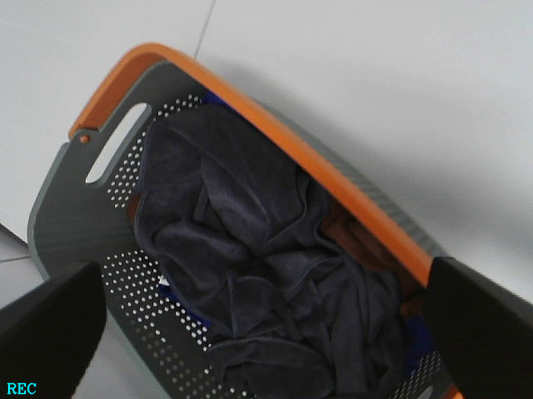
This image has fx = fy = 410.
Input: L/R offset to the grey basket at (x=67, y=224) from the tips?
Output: left: 20.4 cm
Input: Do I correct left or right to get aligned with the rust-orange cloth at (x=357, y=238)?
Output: right
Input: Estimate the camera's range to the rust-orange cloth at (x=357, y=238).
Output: about 35.2 cm
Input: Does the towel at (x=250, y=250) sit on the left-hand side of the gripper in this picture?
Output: yes
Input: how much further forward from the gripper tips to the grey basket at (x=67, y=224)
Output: about 29.4 cm
